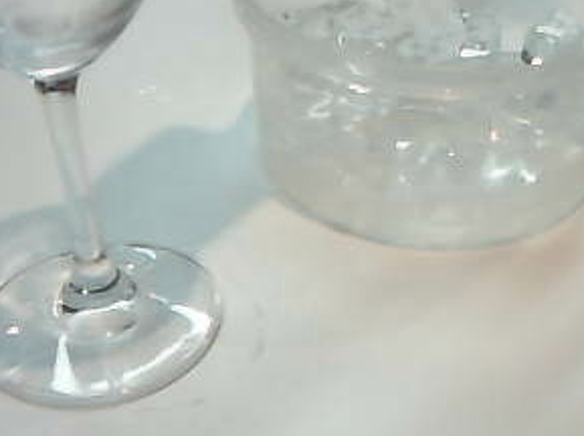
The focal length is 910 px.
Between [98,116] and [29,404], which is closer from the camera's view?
[29,404]

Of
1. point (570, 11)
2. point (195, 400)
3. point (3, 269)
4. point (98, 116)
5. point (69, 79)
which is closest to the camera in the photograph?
point (69, 79)

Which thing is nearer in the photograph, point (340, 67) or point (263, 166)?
point (340, 67)

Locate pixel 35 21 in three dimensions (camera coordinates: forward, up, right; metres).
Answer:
(0.219, 0.045, -0.057)

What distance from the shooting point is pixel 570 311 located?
0.984ft

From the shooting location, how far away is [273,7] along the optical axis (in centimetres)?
35.8

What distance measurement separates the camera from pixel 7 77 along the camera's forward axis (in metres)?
0.436

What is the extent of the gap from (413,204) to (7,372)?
140mm

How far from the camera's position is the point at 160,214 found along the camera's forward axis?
35.1 centimetres

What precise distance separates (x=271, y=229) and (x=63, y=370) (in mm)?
92

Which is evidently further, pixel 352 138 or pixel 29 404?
pixel 352 138

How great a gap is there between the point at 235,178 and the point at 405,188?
78mm

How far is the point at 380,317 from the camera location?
0.988 feet

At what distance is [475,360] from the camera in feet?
0.931

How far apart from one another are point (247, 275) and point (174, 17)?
0.700 ft

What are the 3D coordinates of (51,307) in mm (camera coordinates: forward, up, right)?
(303, -28, -74)

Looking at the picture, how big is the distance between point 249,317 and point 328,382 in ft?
0.126

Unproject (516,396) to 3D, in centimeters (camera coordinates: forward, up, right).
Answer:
(27.1, -5.4, 6.7)

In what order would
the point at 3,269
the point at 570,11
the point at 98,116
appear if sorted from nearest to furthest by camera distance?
1. the point at 3,269
2. the point at 570,11
3. the point at 98,116

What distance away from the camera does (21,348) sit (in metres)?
0.292

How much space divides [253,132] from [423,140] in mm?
109

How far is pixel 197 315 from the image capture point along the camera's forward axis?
0.301m

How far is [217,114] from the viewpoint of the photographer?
16.12 inches
